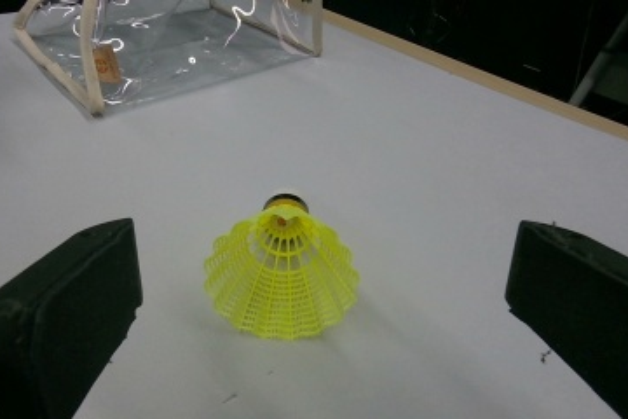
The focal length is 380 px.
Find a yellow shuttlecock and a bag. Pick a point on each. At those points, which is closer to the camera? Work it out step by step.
Yellow shuttlecock: at (281, 281), depth ≈ 19.3 cm
Bag: at (161, 48), depth ≈ 40.4 cm
Comparison: 19.3 < 40.4
Answer: yellow shuttlecock
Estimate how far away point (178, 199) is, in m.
0.237
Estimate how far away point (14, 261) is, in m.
0.196
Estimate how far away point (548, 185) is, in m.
0.273
